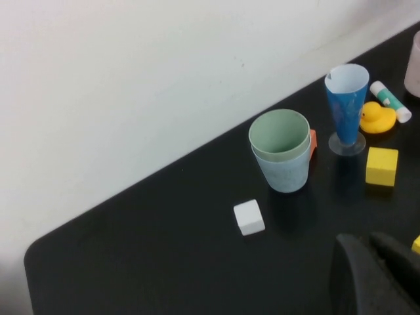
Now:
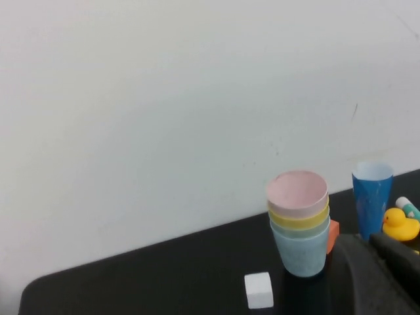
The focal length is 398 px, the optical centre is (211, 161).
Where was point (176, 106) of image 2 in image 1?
[121, 46]
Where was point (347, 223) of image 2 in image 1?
[322, 119]
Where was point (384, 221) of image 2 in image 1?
[361, 118]
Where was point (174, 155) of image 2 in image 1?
[133, 98]
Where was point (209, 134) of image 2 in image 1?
[165, 65]
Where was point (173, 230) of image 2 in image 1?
[152, 166]
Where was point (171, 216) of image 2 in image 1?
[146, 154]
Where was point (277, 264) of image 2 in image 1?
[261, 183]
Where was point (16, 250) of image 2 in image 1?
[0, 228]
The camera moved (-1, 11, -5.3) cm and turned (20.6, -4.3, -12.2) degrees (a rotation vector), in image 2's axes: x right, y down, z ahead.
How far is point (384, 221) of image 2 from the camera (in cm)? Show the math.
Match in image 1: (361, 118)
Lens distortion: small
Corrected for the turn = (361, 118) rotated by (-20.6, 4.3, 12.2) degrees = (394, 303)
Parallax in y = 303 - 221 = 82 px
Pixels from centre = 303 - 161 = 142 px
Depth = (focal length * move down - pixels from centre * move ahead) / parallax = (398 * 11 - 142 * (-5.3)) / 82 = (4378 - (-752.6)) / 82 = 5130.6 / 82 = 62.6 cm
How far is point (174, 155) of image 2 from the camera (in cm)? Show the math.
Match in image 1: (133, 98)
Lens distortion: small
Corrected for the turn = (133, 98) rotated by (-20.6, 4.3, 12.2) degrees = (163, 230)
Parallax in y = 230 - 155 = 75 px
Pixels from centre = 230 - 161 = 69 px
Depth = (focal length * move down - pixels from centre * move ahead) / parallax = (398 * 11 - 69 * (-5.3)) / 75 = (4378 - (-365.7)) / 75 = 4743.7 / 75 = 63.2 cm
